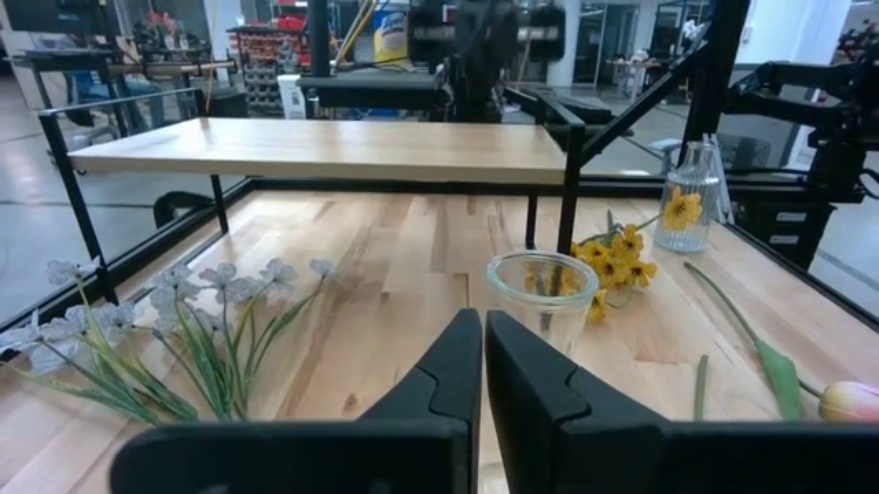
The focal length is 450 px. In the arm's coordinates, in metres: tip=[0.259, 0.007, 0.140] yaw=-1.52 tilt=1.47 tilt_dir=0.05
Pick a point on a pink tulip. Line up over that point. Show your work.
Pink tulip: at (849, 398)
Going straight down, the gripper lands: below the image
Gap right in the image ≈ 0.253 m
Gap up in the image ≈ 0.127 m
Image right, in the arm's axes = (cos(yaw), sin(yaw)) = (cos(-1.52), sin(-1.52)) = (0.051, -0.999)
Image up, in the arm's axes = (-sin(yaw), cos(yaw)) = (0.999, 0.051)
Move = gap right × image right + gap up × image up = 0.253 × (0.051, -0.999) + 0.127 × (0.999, 0.051) = (0.140, -0.246) m
New position = tip + move = (0.259, 0.007) + (0.140, -0.246) = (0.399, -0.239) m
Length of the move = √(0.140² + (-0.246)²) = 0.283 m
Lined up before moving (within 0.02 m)? 0.283 ≥ 0.02, so no
